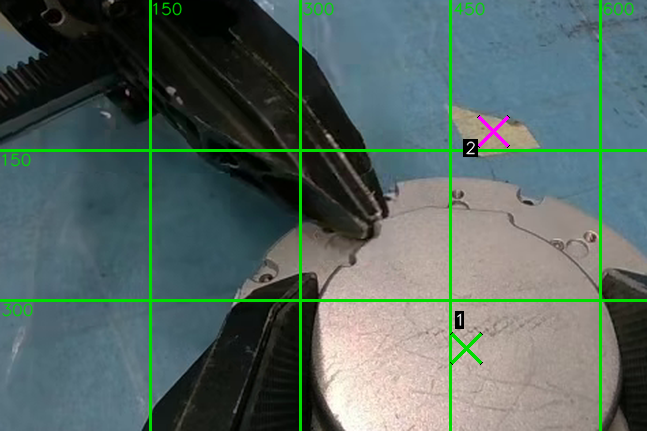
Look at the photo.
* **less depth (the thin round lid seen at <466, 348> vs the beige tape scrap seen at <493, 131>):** the thin round lid
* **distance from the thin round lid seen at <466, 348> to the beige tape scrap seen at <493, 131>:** 12.0 centimetres
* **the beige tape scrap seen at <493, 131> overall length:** 3.0 centimetres
